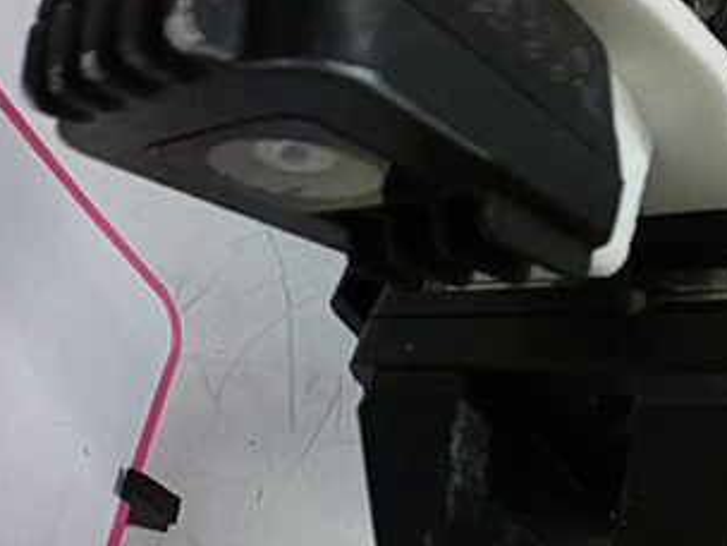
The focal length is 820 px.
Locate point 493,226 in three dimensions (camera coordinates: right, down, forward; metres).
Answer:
(0.012, -0.004, 0.074)

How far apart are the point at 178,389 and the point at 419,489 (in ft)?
1.022

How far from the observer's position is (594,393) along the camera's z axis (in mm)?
108

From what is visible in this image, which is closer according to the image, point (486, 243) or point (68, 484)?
point (486, 243)

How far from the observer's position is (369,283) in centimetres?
14.3

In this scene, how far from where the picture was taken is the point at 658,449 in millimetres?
94

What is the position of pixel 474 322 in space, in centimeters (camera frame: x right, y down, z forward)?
(1.7, 0.7, 12.2)

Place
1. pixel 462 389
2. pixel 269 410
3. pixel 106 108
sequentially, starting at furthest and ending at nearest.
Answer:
pixel 269 410 → pixel 462 389 → pixel 106 108

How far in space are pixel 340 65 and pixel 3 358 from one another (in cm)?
28.5

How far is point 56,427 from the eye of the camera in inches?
12.27

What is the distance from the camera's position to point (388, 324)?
13.3 centimetres

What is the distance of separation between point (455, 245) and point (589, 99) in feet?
0.063

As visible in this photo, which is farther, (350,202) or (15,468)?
(15,468)

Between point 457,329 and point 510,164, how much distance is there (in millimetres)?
60

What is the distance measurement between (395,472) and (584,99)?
0.067 m

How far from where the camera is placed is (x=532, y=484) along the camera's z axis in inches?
5.05

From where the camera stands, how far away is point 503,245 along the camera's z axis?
77mm

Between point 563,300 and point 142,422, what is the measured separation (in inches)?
11.10

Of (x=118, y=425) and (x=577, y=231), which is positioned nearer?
(x=577, y=231)

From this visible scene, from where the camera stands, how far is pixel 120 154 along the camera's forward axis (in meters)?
0.075

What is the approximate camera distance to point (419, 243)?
3.27 inches

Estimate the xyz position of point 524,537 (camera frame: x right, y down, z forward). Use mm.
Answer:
(26, 43, 127)

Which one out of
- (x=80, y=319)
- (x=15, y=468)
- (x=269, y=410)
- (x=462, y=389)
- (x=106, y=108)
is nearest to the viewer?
(x=106, y=108)
